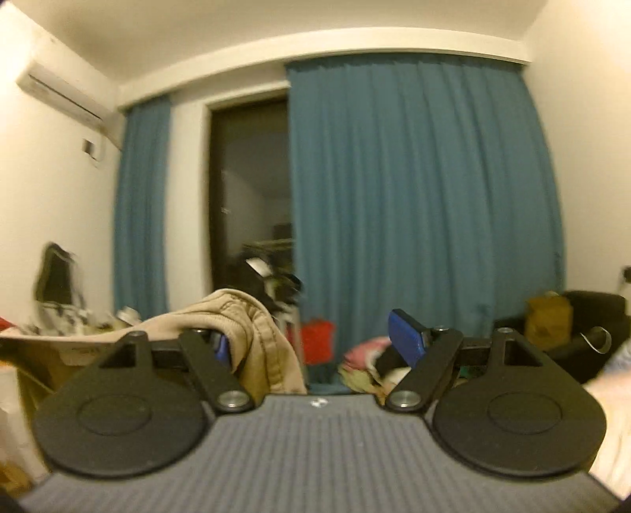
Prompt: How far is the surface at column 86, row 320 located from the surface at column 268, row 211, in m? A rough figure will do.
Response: about 1.4 m

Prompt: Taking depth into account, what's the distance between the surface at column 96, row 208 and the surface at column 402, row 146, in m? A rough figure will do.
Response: about 2.0 m

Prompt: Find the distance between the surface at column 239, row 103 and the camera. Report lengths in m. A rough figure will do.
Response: about 1.9 m

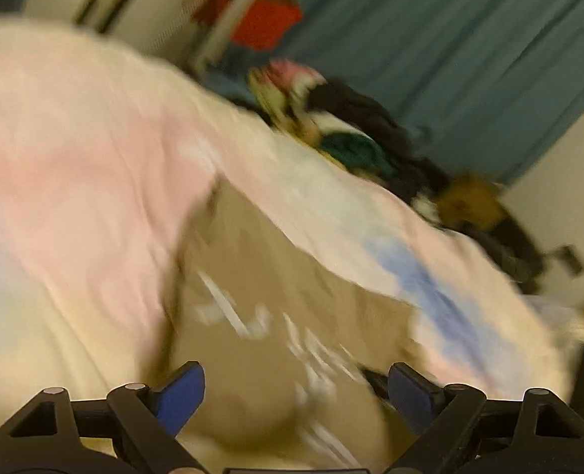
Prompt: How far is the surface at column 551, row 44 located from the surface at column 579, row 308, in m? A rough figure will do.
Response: about 1.3 m

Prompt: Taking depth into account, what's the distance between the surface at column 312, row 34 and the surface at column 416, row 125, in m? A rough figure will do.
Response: about 0.6 m

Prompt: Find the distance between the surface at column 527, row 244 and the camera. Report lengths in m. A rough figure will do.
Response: about 1.5 m

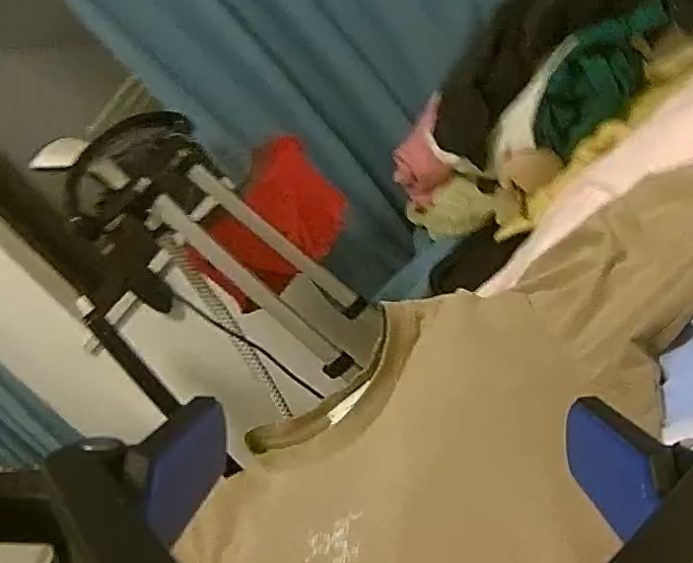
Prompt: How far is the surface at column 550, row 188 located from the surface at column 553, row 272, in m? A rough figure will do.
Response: about 0.6 m

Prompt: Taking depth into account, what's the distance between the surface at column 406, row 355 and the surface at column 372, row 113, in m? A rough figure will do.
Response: about 1.0 m

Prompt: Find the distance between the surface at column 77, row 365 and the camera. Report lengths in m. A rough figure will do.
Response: about 1.9 m

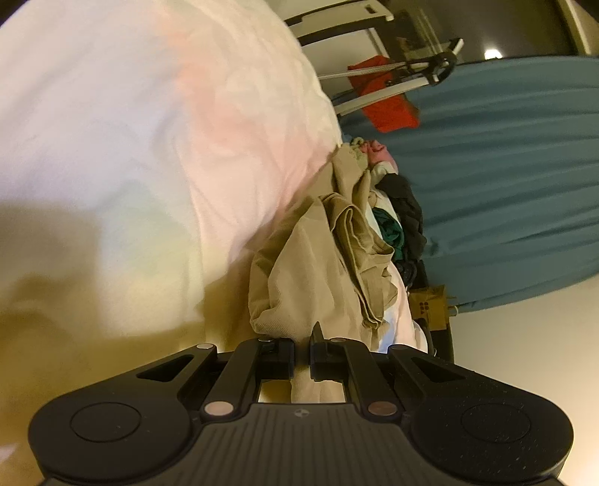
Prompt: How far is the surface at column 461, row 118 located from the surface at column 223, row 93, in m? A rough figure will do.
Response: about 1.4 m

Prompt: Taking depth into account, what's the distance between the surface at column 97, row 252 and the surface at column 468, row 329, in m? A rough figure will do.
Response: about 2.2 m

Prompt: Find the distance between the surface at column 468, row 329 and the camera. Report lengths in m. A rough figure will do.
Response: about 1.7 m

